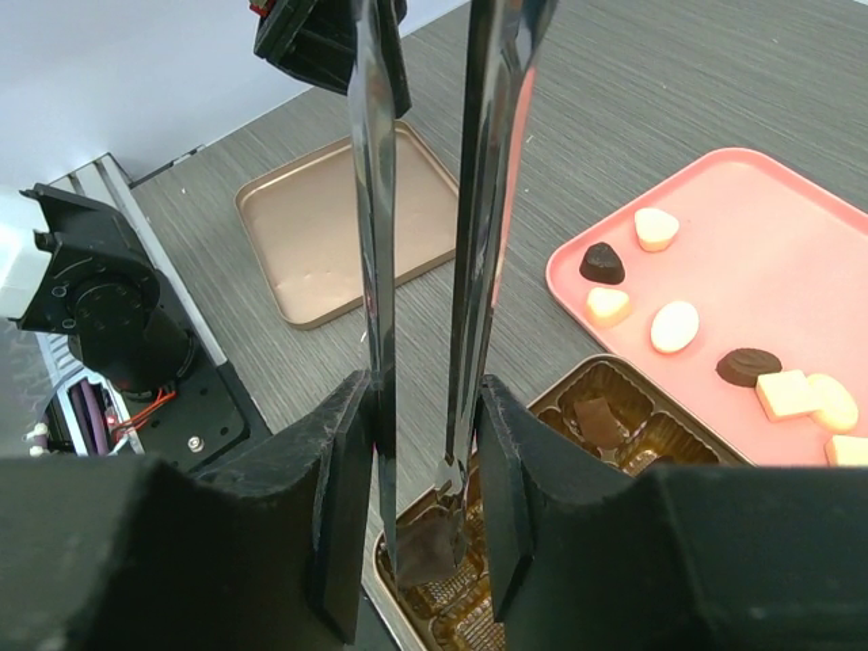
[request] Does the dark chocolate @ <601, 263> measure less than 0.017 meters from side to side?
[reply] no
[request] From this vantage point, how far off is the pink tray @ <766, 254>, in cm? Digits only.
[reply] 39.0
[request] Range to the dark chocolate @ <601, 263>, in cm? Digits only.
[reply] 39.2
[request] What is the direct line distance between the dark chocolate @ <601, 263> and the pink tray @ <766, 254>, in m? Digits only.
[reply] 0.123
